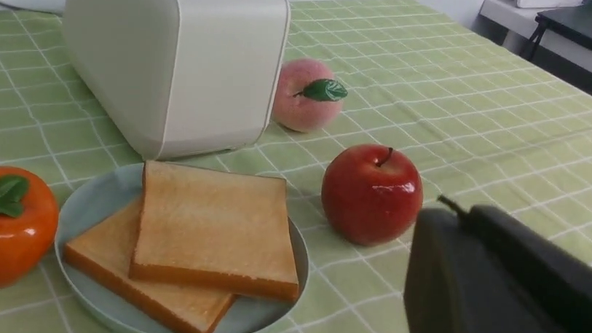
breadth of the toast at pixel column 212, row 239 = 10.9 cm
the toast at pixel column 212, row 239 ↔ the plate at pixel column 108, row 192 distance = 10.2 cm
